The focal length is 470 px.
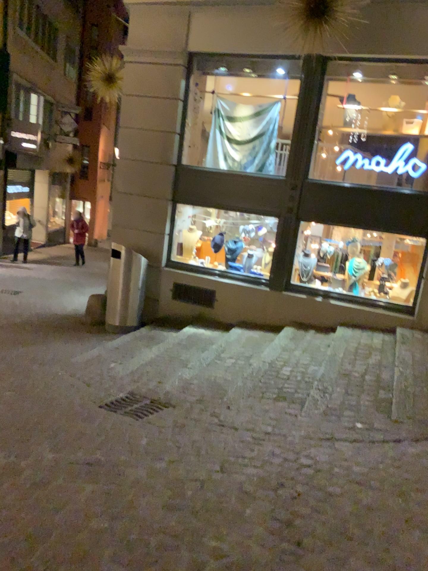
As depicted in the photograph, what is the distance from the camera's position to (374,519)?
7.22 ft

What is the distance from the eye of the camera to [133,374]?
432 centimetres

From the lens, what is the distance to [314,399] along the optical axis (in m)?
3.73

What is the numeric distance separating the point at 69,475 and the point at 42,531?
479mm

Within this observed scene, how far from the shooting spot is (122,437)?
3023 mm

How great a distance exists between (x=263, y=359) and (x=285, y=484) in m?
2.19

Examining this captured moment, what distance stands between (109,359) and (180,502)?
2.64 metres

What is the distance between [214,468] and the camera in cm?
265

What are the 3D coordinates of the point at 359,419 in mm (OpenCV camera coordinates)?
(1034, 994, 3367)

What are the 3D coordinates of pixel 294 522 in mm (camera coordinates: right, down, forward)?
(371, 1110, 2170)

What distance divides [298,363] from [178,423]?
5.36ft

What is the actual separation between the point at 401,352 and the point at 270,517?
2997mm

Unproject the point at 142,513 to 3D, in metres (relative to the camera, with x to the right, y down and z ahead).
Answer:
(-0.32, 1.07, 2.18)

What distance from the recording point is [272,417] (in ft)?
11.3

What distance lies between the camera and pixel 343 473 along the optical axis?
8.68ft

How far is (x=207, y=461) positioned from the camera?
8.96 ft

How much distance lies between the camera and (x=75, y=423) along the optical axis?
10.5ft
